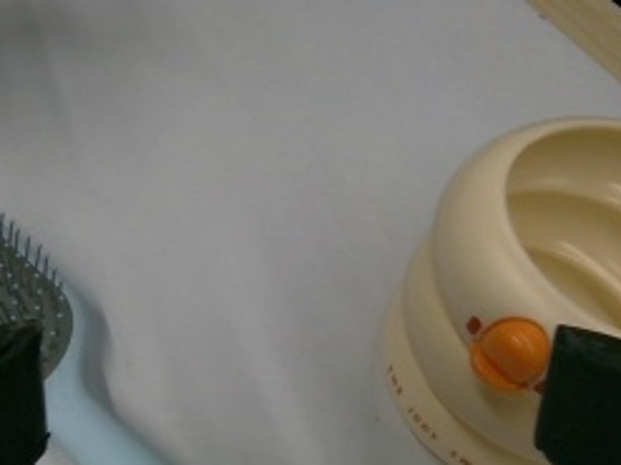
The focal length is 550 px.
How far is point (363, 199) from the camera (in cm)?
27.8
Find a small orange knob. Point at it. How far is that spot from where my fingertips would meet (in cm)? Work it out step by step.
Where the fingertips would meet: at (278, 343), depth ≈ 11.2 cm
Small orange knob: at (511, 345), depth ≈ 13.5 cm
Forward = object depth - fingertip depth = 13.5 - 11.2 = 2.3 cm
Right of the fingertips ≈ 6.0 cm
Down from the fingertips ≈ 0.2 cm
Straight-line distance = √(forward² + right² + down²) = √(2.3² + 6.0² + 0.2²) = 6.4 cm
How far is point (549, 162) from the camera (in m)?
0.174
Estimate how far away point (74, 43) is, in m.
0.334
